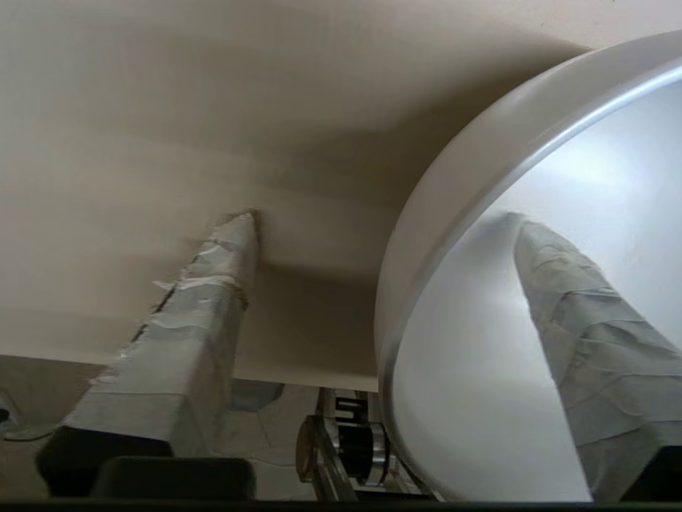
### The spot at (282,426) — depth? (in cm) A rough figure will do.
152 cm, roughly.

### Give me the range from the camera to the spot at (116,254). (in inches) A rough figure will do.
The depth is 6 in.

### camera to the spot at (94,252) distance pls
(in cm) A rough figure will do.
Its depth is about 15 cm.

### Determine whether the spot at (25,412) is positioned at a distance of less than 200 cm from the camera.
Yep.

